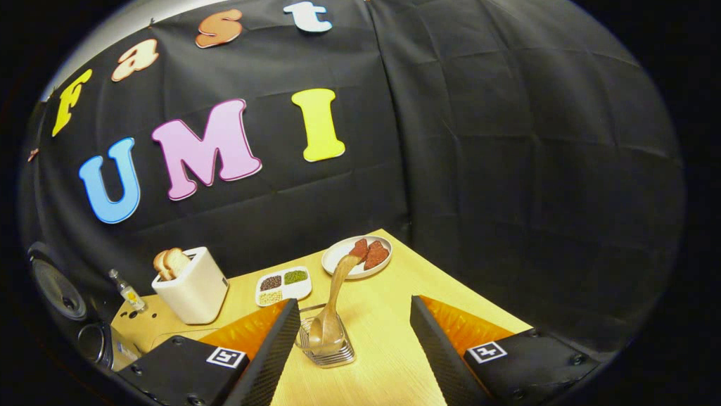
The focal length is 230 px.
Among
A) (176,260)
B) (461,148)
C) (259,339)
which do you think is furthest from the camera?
(461,148)

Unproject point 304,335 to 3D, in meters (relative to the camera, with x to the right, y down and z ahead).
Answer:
(-0.090, 0.253, 0.308)

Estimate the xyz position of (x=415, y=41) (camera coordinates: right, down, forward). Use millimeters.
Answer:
(279, -894, 805)

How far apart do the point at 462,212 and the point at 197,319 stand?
104.5 centimetres

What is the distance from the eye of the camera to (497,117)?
2.233 ft

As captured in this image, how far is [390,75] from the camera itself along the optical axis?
3.097ft

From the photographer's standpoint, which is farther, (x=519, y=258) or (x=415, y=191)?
(x=415, y=191)

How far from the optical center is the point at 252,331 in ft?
0.29

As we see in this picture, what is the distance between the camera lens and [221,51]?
0.57m

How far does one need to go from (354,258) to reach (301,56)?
93.5 cm

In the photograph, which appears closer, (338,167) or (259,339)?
(259,339)

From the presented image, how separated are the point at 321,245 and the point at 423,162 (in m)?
0.60

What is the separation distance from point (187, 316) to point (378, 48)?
1494mm

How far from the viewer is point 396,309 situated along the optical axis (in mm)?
414

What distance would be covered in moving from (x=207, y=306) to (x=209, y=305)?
0.01 metres

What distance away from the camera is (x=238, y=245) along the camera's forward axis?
733mm

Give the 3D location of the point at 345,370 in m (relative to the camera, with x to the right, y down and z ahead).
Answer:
(-0.021, 0.322, 0.281)

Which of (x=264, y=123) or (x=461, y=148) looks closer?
(x=264, y=123)

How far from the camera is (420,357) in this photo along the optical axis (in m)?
0.28

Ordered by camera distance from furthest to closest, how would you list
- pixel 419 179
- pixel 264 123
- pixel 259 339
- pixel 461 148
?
pixel 419 179
pixel 461 148
pixel 264 123
pixel 259 339

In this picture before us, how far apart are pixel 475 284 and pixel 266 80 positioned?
137.2 centimetres

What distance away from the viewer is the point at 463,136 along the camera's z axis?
0.81 metres

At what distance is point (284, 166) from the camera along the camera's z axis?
783 mm
